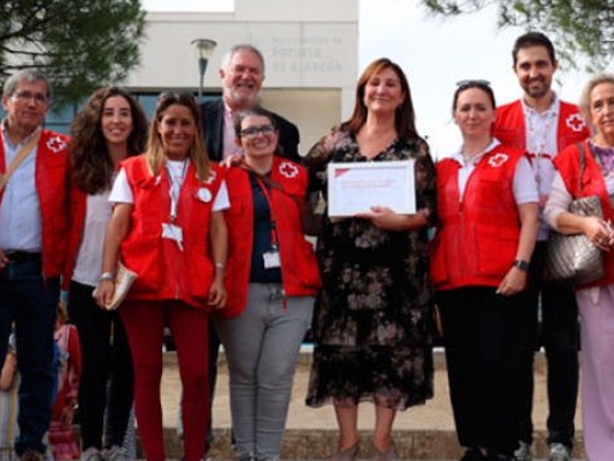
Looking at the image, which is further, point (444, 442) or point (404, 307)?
point (444, 442)

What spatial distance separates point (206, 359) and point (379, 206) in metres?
1.00

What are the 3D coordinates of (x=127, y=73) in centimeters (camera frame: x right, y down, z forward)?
(-216, -189, 1104)

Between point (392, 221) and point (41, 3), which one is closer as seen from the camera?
point (392, 221)

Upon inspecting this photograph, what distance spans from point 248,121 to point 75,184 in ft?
2.87

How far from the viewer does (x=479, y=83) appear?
13.6ft

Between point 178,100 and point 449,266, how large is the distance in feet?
4.63

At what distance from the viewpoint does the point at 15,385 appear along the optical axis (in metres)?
5.31

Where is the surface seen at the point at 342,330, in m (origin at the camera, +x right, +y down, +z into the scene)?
(0.16, 0.45, 4.09)

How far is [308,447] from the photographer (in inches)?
252

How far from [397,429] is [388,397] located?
2480mm

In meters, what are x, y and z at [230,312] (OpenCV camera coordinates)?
(-0.33, 0.36, 4.04)

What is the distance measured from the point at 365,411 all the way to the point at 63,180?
4099 mm

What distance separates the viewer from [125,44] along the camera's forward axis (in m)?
10.7

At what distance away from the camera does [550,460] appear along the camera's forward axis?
4146 millimetres

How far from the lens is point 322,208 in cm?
427

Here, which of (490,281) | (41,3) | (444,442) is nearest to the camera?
(490,281)

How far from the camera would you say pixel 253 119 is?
13.7ft

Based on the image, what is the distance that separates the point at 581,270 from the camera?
3.90 m

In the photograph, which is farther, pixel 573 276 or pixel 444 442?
pixel 444 442

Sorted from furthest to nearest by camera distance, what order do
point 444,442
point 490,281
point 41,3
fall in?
point 41,3
point 444,442
point 490,281

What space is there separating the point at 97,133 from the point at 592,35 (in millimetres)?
6168

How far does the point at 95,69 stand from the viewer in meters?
10.5
